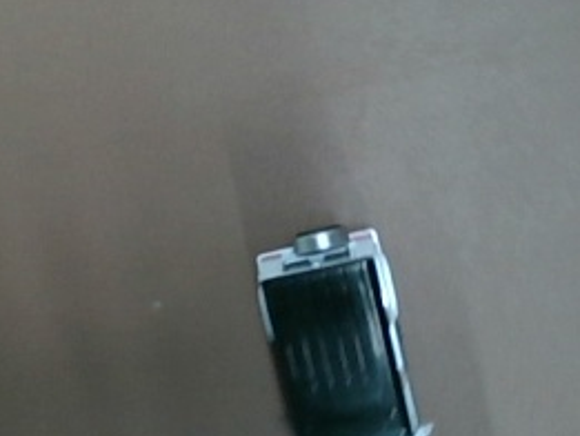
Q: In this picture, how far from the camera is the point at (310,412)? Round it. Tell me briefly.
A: Approximately 32cm.
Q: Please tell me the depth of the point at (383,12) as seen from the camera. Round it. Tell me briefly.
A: It's about 36cm away.
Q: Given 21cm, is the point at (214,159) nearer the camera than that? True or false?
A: False
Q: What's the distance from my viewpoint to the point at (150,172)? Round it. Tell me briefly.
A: It's 36cm away.
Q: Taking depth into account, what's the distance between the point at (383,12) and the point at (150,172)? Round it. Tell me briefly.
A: About 11cm.
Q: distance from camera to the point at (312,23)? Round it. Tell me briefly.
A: 36cm.
